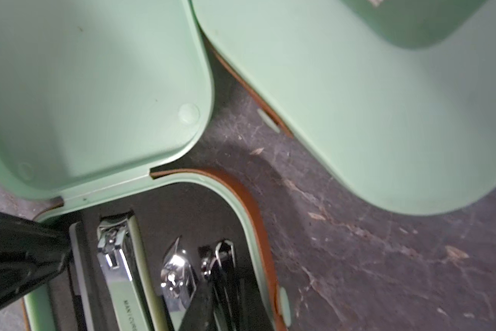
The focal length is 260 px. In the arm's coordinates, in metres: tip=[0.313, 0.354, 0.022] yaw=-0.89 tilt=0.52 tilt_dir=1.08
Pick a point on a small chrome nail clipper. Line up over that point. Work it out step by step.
Small chrome nail clipper: at (221, 257)
Spot straight below the gripper: (231, 297)
Offset right in the picture ≈ -0.004 m
Offset up in the picture ≈ 0.014 m
Picture right, in the arm's axes = (cos(yaw), sin(yaw)) = (cos(-0.89), sin(-0.89)) = (0.629, -0.777)
Picture up, in the arm's axes = (-sin(yaw), cos(yaw)) = (0.777, 0.629)
Move = offset right * picture right + offset up * picture up = -0.004 * (0.629, -0.777) + 0.014 * (0.777, 0.629) = (0.008, 0.012) m
New position = tip + move = (0.313, 0.354) + (0.008, 0.012) = (0.321, 0.366) m
Length of the move = sqrt(0.008^2 + 0.012^2) = 0.014 m
Lined up before moving (within 0.02 m)? 0.014 < 0.02, so yes
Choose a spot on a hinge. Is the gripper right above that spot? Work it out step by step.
Hinge: at (105, 189)
Spot straight below the gripper: (231, 297)
Offset right in the picture ≈ -0.053 m
Offset up in the picture ≈ 0.038 m
Picture right, in the arm's axes = (cos(yaw), sin(yaw)) = (cos(-0.89), sin(-0.89)) = (0.629, -0.777)
Picture up, in the arm's axes = (-sin(yaw), cos(yaw)) = (0.777, 0.629)
Move = offset right * picture right + offset up * picture up = -0.053 * (0.629, -0.777) + 0.038 * (0.777, 0.629) = (-0.004, 0.065) m
New position = tip + move = (0.313, 0.354) + (-0.004, 0.065) = (0.309, 0.419) m
Length of the move = sqrt((-0.004)^2 + 0.065^2) = 0.065 m
Lined up (within 0.02 m)? 0.065 >= 0.02, so no
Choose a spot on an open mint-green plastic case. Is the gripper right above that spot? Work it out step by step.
Open mint-green plastic case: at (57, 50)
Spot straight below the gripper: (231, 297)
Offset right in the picture ≈ -0.068 m
Offset up in the picture ≈ 0.088 m
Picture right, in the arm's axes = (cos(yaw), sin(yaw)) = (cos(-0.89), sin(-0.89)) = (0.629, -0.777)
Picture up, in the arm's axes = (-sin(yaw), cos(yaw)) = (0.777, 0.629)
Move = offset right * picture right + offset up * picture up = -0.068 * (0.629, -0.777) + 0.088 * (0.777, 0.629) = (0.026, 0.108) m
New position = tip + move = (0.313, 0.354) + (0.026, 0.108) = (0.339, 0.462) m
Length of the move = sqrt(0.026^2 + 0.108^2) = 0.111 m
Lined up (within 0.02 m)? 0.111 >= 0.02, so no
